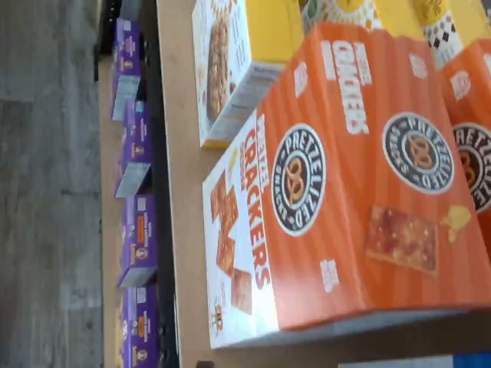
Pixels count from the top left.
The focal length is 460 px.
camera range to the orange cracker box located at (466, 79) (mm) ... 280
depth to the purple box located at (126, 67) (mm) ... 936
